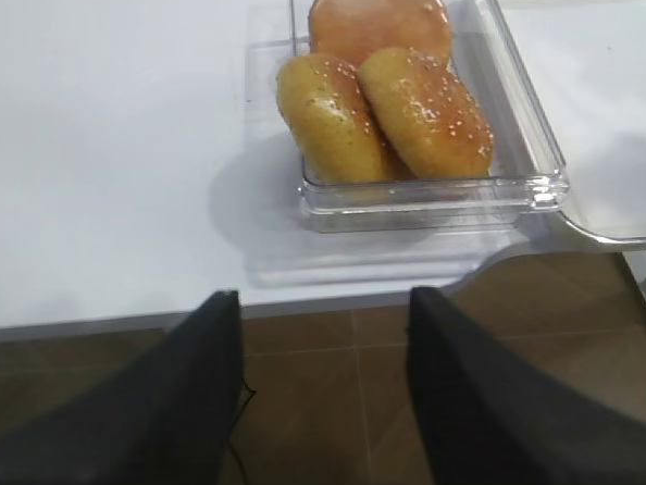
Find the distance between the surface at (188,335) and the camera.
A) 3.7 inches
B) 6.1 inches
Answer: A)
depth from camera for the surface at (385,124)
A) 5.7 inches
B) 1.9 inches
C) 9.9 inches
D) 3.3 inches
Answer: C)
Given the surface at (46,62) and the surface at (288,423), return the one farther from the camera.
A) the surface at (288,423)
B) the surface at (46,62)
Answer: A)
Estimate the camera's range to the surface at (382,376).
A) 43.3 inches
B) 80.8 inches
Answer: A)
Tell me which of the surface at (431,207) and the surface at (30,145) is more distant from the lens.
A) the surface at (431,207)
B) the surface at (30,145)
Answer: B)
